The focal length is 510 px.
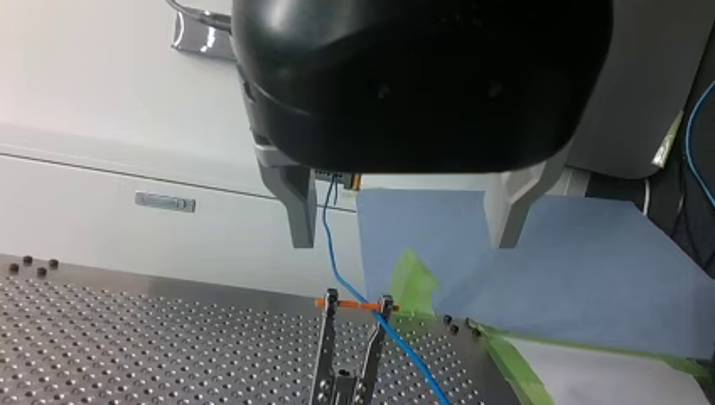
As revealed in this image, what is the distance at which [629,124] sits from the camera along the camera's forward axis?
1.13 m

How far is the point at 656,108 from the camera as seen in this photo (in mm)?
1101

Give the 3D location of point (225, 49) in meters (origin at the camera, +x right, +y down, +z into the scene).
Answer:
(-0.327, -0.399, 1.218)

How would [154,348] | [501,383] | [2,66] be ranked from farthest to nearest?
[2,66]
[501,383]
[154,348]

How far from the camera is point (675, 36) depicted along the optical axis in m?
1.06

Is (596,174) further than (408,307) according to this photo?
Yes

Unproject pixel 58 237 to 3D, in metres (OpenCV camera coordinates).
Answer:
(-0.630, 0.038, 1.062)

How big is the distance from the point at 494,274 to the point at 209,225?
59.7cm

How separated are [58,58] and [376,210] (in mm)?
829

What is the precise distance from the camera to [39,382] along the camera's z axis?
15.89 inches

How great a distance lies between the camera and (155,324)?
0.53 meters

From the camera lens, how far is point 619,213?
1.13 metres

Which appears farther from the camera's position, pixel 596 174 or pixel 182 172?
pixel 596 174

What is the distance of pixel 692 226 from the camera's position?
40.49 inches

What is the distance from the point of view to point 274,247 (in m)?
1.12

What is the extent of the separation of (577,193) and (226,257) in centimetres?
91.3

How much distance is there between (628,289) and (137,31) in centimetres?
118.0

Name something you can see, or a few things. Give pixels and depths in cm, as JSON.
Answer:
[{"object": "post", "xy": [324, 355], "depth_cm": 25.4}]
